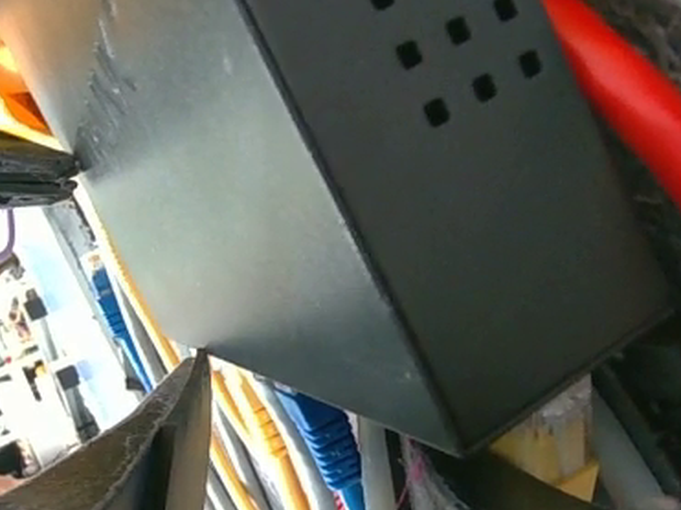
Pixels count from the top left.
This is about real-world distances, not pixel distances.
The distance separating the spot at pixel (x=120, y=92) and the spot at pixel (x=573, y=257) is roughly 2.9 in.
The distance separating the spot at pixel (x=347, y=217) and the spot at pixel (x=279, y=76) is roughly 0.5 in.
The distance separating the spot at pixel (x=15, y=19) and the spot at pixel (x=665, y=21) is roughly 5.3 in.
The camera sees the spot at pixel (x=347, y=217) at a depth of 2.6 in.
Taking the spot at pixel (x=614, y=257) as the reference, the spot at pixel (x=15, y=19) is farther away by 3.2 in.
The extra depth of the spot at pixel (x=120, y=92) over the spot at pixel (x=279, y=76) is 1.9 in.
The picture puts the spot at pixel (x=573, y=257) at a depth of 2.8 in.
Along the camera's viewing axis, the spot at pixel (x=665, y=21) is 2.9 in out.
